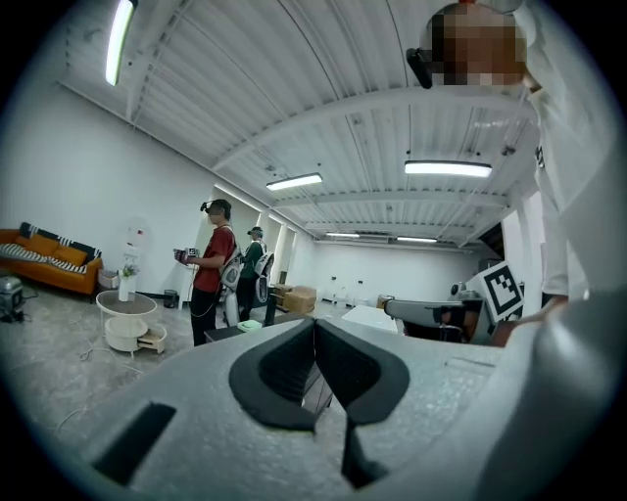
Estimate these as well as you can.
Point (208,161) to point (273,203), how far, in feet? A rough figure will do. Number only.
7
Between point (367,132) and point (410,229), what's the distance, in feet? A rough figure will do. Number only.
11
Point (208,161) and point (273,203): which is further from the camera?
point (273,203)
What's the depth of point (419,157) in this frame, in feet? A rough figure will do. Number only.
6
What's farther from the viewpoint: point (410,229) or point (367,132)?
point (410,229)
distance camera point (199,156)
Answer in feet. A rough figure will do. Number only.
7
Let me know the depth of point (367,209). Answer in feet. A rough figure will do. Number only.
12
